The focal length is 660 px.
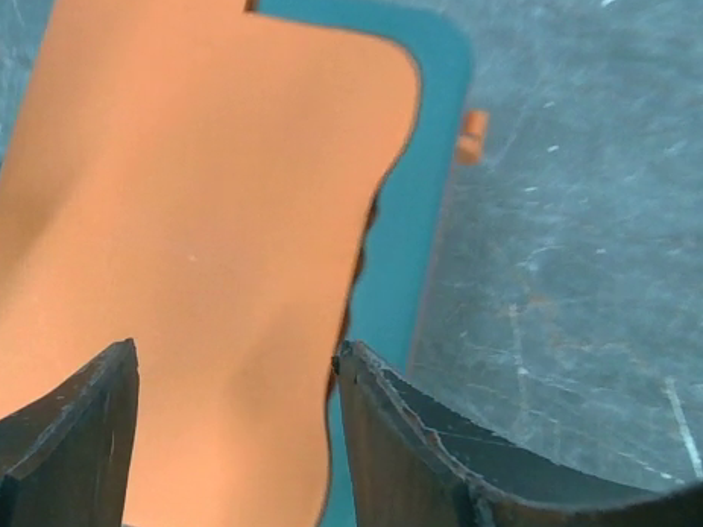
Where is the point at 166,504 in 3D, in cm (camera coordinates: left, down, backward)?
(5.8, 7.5, -19.6)

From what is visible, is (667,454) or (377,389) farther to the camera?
(667,454)

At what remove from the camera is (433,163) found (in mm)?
224

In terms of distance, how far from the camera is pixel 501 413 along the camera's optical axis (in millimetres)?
366

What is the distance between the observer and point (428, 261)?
0.728 feet

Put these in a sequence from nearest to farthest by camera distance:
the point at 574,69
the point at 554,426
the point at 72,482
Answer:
the point at 72,482 < the point at 554,426 < the point at 574,69

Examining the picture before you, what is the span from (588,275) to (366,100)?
0.686ft

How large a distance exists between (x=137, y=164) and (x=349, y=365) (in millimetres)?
118

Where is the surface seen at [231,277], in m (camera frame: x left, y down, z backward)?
(0.039, 0.004, -0.211)

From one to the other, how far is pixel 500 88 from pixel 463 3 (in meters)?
0.056

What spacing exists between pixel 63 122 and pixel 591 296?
28.9 cm

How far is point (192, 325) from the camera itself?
0.207 meters

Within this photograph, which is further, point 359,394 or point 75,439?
point 359,394

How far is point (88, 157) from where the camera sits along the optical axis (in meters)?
0.213

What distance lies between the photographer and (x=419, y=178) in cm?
22.2

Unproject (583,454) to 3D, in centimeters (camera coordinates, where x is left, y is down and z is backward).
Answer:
(-12.0, 10.1, -36.6)

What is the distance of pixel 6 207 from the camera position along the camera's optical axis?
0.684ft

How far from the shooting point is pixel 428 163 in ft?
0.734

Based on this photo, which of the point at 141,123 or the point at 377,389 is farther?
the point at 141,123

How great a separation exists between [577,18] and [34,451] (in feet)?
1.332

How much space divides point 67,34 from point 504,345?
0.877ft

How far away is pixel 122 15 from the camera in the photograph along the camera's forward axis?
0.223 meters

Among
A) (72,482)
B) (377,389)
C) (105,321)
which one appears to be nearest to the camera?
(72,482)
